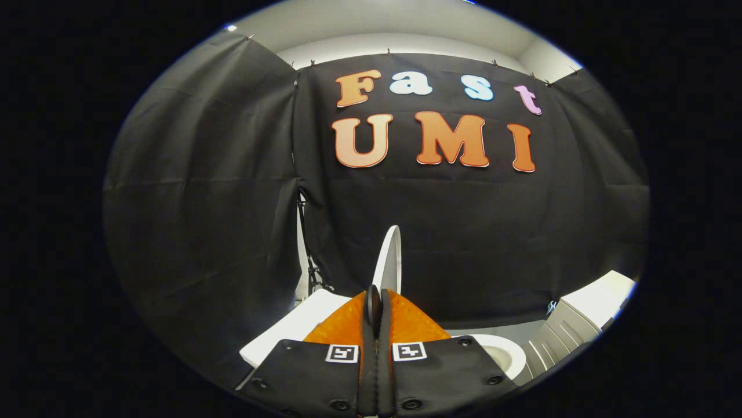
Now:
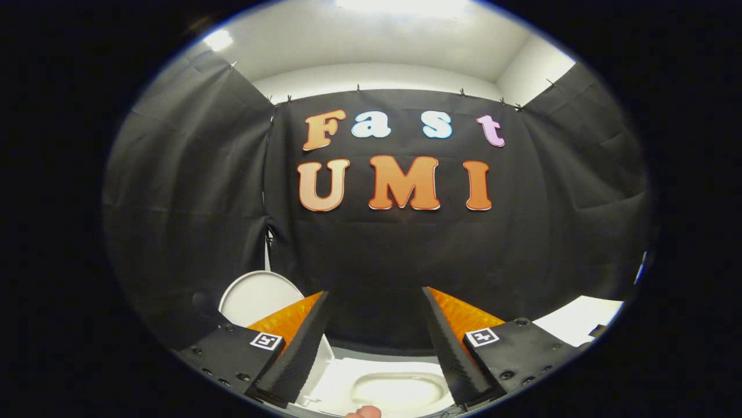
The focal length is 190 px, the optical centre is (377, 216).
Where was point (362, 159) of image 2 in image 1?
[405, 115]
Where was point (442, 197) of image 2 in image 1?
[490, 155]
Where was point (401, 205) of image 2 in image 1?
[451, 161]
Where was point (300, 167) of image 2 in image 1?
[335, 124]
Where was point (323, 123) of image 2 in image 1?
[357, 81]
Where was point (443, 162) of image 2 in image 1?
[488, 122]
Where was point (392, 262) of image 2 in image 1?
[440, 223]
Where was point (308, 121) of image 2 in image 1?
[339, 80]
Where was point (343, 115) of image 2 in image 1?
[378, 74]
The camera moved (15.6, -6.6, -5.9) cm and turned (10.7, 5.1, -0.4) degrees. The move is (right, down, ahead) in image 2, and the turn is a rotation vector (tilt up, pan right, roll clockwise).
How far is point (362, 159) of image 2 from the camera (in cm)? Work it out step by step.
Match in image 1: (405, 115)
Lens distortion: too large to triangulate
Depth ≈ 103.1 cm
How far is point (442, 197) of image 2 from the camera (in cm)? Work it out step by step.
Match in image 1: (490, 155)
Lens distortion: too large to triangulate
Depth ≈ 94.7 cm
